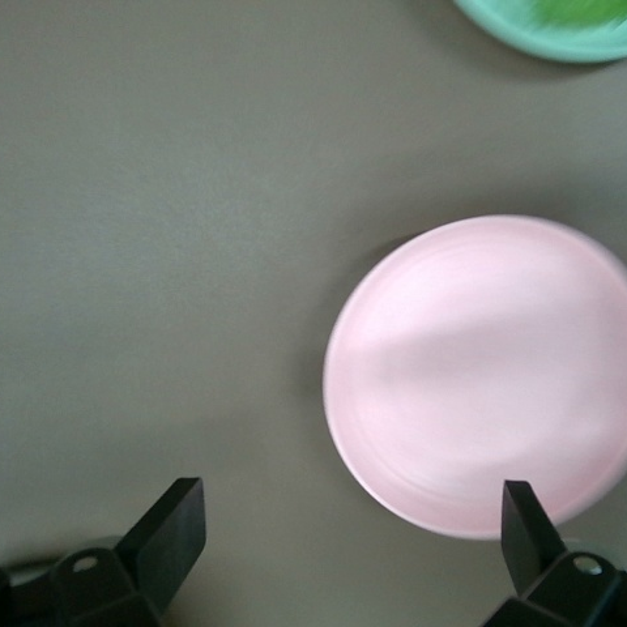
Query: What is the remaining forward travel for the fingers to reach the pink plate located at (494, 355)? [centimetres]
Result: About 15.8 cm
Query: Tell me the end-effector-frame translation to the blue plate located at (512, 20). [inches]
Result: 3.1 in right; 8.4 in up; 5.1 in forward
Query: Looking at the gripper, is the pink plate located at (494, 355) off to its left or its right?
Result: Right
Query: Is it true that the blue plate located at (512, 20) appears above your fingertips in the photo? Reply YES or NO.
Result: YES
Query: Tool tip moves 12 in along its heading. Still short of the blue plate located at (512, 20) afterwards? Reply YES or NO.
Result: NO
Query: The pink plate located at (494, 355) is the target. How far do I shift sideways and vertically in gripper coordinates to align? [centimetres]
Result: 7.9 cm right; 2.5 cm up
